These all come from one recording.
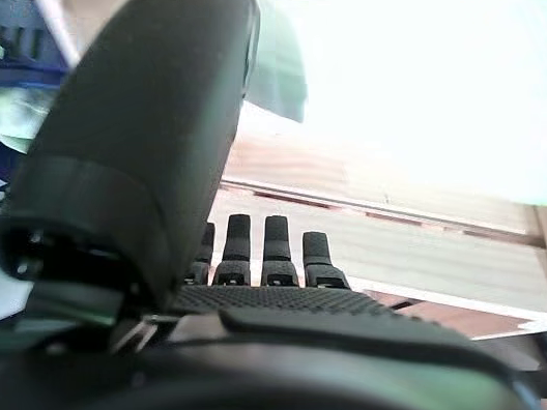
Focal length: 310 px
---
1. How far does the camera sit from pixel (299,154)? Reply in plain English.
Around 13.2 in.
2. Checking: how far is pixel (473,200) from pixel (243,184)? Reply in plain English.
roughly 9.4 in
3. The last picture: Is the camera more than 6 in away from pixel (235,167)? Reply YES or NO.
YES
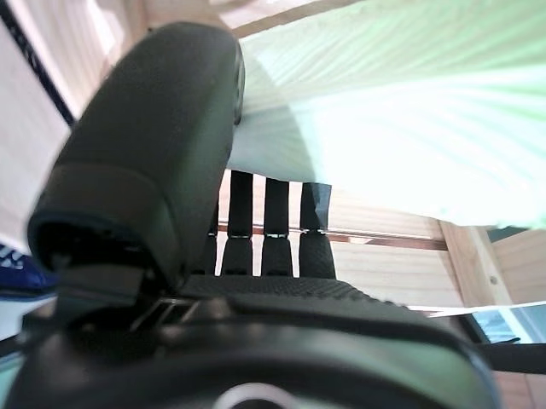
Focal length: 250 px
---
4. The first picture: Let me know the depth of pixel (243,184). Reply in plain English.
I'd estimate 12.2 in.
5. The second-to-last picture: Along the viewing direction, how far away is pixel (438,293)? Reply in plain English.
Roughly 11.4 in.
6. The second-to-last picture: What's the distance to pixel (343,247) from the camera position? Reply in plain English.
Pixel (343,247) sits about 11.6 in away.
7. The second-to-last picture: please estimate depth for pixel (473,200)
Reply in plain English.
13.3 in, roughly.
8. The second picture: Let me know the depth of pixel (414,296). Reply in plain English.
10.7 in or so.
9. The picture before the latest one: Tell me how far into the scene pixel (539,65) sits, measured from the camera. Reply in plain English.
7.6 in, roughly.
